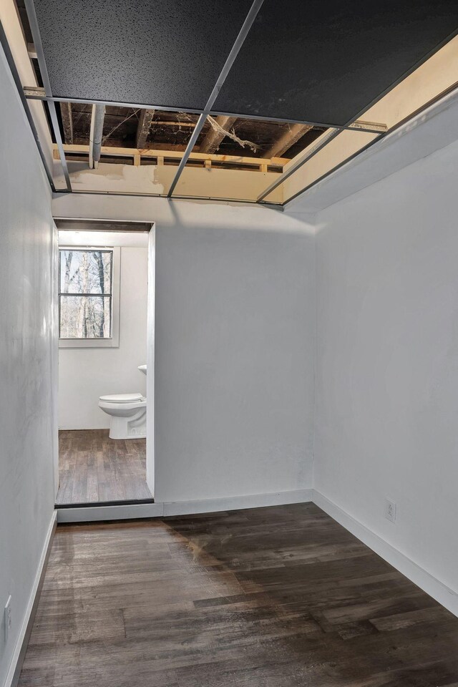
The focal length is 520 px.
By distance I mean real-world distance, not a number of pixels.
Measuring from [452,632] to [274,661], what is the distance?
85cm

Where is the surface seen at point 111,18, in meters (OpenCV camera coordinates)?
(-0.38, -1.05, 1.68)

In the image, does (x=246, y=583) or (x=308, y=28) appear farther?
(x=246, y=583)

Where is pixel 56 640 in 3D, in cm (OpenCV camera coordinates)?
(-75, 130, 227)

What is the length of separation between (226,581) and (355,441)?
1256 millimetres

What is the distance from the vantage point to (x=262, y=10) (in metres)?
1.63

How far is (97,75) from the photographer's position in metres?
2.05

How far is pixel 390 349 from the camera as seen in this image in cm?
308

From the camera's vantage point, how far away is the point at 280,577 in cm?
287

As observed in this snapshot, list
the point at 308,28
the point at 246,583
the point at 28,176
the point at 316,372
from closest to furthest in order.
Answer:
the point at 308,28
the point at 28,176
the point at 246,583
the point at 316,372

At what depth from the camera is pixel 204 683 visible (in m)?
2.02

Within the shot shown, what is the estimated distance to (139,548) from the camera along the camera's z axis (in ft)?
10.5

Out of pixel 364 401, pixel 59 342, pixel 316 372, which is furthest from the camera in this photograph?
pixel 59 342

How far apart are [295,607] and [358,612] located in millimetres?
303

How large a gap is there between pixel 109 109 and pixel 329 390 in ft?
7.83

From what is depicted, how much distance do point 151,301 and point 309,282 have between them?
124 cm

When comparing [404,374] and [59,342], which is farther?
[59,342]

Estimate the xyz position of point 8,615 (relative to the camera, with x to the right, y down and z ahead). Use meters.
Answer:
(-0.78, 0.96, 1.84)

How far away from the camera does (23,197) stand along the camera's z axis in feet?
7.27

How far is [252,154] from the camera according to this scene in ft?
12.6

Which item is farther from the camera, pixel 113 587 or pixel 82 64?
pixel 113 587

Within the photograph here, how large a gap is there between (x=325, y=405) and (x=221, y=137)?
6.66 feet

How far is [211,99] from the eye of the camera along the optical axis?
219cm
